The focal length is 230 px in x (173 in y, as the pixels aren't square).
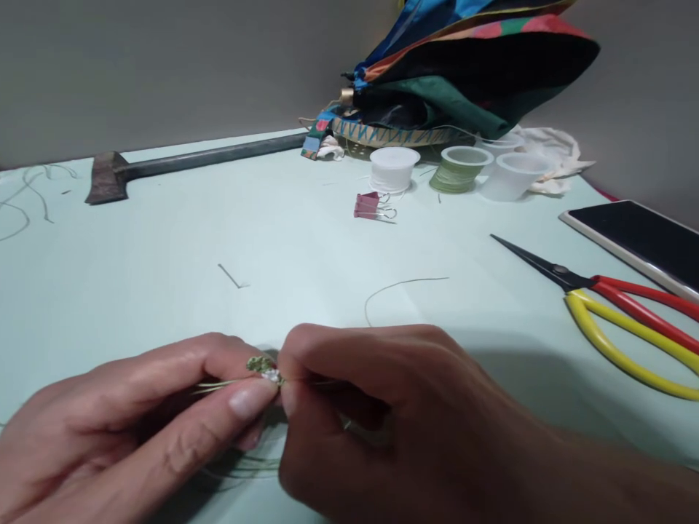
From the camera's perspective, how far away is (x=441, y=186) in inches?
10.19

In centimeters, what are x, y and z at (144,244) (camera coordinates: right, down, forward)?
(-19.6, -2.2, 20.1)

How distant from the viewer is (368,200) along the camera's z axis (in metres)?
0.213

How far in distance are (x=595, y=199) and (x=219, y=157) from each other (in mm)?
442

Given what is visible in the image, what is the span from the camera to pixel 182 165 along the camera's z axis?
279 mm

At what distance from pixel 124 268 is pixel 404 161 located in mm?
291

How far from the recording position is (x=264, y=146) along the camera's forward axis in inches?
12.03

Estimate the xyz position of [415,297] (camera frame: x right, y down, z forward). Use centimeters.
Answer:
(4.8, 3.5, 17.7)

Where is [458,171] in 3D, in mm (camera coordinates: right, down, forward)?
(108, -121, 242)

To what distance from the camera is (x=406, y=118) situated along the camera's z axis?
0.814 ft

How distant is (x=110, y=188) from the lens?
24.4cm

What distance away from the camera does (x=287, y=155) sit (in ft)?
1.016

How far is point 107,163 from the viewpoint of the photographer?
0.258m

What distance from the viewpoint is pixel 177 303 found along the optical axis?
0.547 ft
